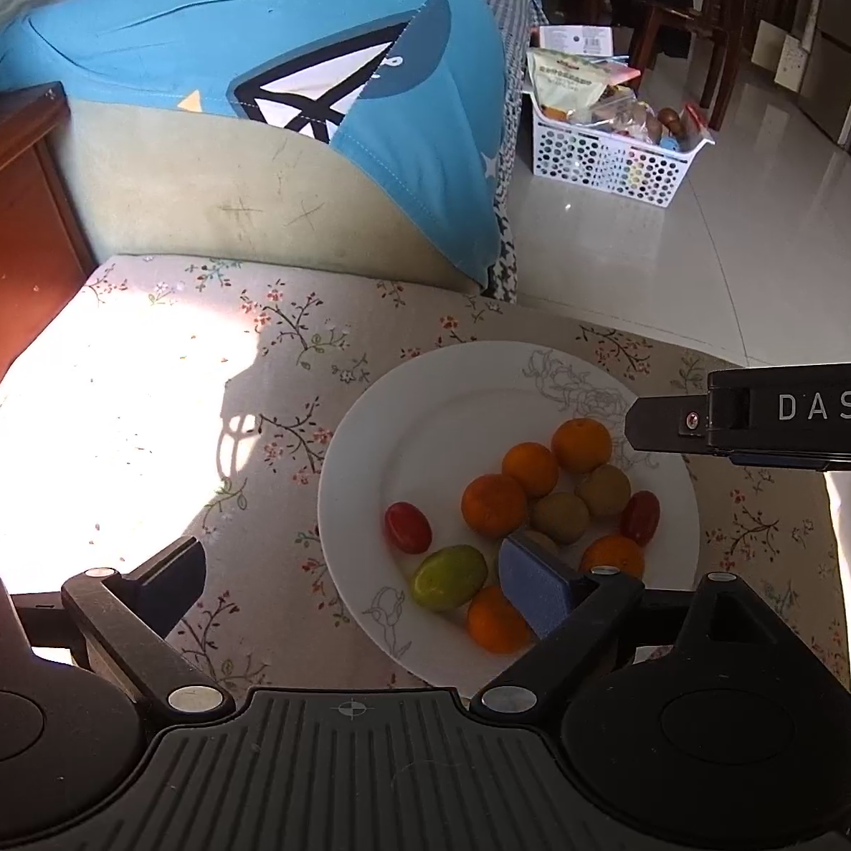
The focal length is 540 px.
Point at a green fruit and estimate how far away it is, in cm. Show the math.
Position in the image: (450, 574)
Opposite edges: (412, 592), (486, 563)
Size in the image = sqrt((486 - 412)**2 + (592 - 563)**2) = 79 px
Physical size ~ 3.6 cm
Distance = focal length * physical size / size in the image = 540 * 3.6 / 79 = 24.6 cm
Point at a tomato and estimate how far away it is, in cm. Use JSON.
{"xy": [410, 532], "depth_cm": 24.8}
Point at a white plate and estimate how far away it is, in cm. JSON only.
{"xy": [442, 421], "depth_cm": 29.6}
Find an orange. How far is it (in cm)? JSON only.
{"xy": [530, 464], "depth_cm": 25.4}
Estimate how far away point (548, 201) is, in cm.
106.2
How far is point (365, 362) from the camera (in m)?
0.328
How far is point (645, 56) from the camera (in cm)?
133.8
